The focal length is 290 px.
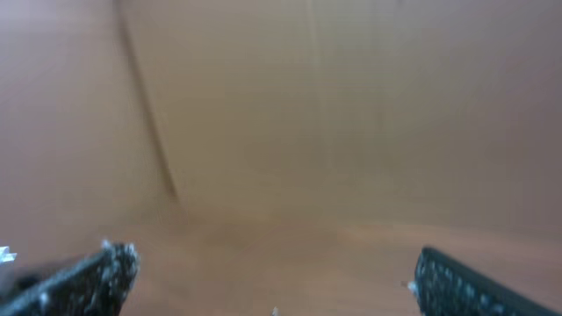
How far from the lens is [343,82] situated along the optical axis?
0.657 metres

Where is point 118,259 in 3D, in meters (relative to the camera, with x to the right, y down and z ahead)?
(-0.050, 0.032, 0.088)

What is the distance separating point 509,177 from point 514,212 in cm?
7.9

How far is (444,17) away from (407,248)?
467mm

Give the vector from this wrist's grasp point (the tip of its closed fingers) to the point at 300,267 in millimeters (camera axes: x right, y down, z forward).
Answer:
(49, 209, 531)

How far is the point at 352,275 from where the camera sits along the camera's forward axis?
1.891ft

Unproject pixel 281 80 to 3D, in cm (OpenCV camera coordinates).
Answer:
(0.8, -19.6, 73.5)

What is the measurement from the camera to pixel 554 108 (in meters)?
0.492

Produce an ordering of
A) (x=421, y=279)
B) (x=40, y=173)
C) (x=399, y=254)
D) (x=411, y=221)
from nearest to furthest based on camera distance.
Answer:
(x=421, y=279)
(x=399, y=254)
(x=411, y=221)
(x=40, y=173)

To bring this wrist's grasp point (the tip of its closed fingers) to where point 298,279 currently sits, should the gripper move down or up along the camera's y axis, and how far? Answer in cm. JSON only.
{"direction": "down", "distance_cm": 22.1}

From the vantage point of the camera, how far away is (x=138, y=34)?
0.934 meters

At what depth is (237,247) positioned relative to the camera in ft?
2.407

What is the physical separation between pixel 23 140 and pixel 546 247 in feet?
4.296

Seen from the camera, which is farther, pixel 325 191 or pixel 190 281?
pixel 325 191

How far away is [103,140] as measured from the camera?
3.272 ft

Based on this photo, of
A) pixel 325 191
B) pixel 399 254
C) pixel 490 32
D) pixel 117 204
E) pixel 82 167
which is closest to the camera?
pixel 490 32

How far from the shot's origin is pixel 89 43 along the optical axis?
961 mm

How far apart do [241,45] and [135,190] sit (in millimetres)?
704

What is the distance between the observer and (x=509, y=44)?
0.489 m

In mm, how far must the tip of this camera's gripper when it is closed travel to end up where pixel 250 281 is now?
571

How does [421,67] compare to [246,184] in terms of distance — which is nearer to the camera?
[421,67]

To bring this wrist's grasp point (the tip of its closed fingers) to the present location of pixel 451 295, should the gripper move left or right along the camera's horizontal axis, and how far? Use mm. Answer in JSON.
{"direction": "right", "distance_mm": 47}

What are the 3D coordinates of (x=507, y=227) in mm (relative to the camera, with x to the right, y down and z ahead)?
(482, 151, 595)

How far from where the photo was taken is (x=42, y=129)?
0.855 meters

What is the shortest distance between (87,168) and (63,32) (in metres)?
0.445

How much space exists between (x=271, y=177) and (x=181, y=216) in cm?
34.7

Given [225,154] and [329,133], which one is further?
[225,154]
